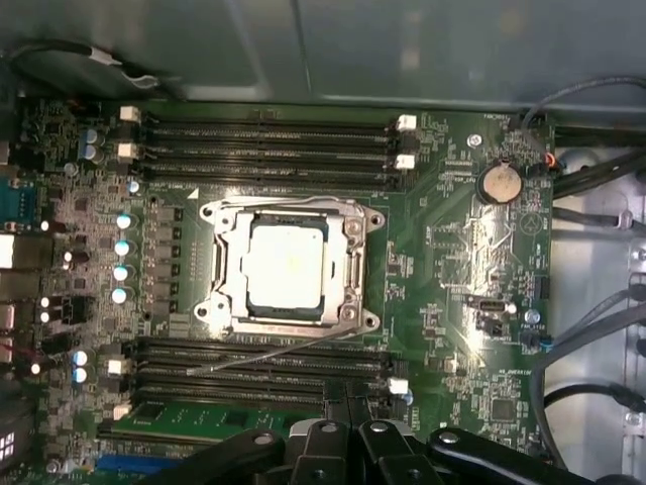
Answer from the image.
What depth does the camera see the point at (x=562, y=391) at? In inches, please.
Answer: Approximately 8.6 inches
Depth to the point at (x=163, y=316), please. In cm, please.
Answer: Approximately 22.5 centimeters
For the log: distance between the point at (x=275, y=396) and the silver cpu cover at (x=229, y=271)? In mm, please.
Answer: Approximately 73 millimeters
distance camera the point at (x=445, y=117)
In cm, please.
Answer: Approximately 22.1 centimeters
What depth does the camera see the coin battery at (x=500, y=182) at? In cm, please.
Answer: Approximately 21.3 centimeters
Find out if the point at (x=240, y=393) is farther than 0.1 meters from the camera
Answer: Yes
